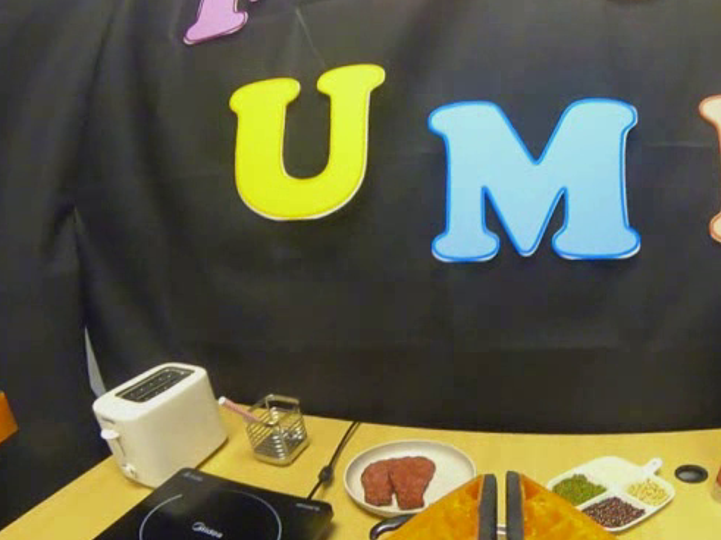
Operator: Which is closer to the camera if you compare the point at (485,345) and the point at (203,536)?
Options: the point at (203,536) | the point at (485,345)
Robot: the point at (203,536)
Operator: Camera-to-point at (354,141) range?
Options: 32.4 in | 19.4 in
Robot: 32.4 in
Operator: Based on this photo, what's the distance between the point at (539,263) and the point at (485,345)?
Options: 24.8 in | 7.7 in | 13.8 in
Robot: 7.7 in
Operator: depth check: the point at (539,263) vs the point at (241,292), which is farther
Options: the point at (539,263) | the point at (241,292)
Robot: the point at (241,292)
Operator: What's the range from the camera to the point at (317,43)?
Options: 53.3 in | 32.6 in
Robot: 32.6 in
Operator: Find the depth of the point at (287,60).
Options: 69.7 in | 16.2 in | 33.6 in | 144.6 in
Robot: 33.6 in
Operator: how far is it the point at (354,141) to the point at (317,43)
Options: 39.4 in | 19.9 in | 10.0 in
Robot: 10.0 in
